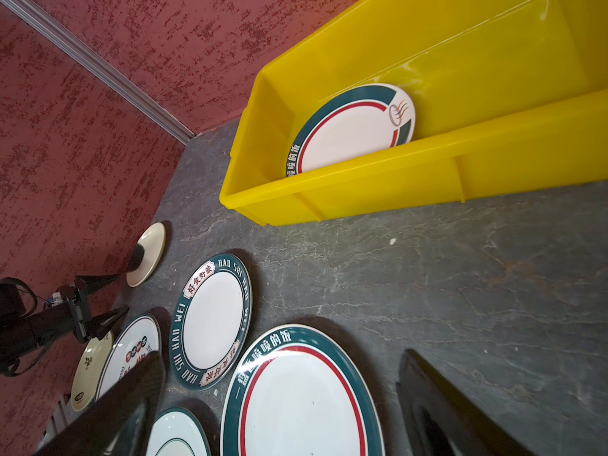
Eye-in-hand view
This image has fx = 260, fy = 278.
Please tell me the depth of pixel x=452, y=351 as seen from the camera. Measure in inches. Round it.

about 9 inches

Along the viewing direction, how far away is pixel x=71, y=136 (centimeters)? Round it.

about 57 centimeters

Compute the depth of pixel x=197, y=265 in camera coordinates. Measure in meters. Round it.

about 0.47 meters

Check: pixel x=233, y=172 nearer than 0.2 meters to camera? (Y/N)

N

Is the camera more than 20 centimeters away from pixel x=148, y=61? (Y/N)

Y

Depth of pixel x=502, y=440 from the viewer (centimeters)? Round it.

about 7 centimeters

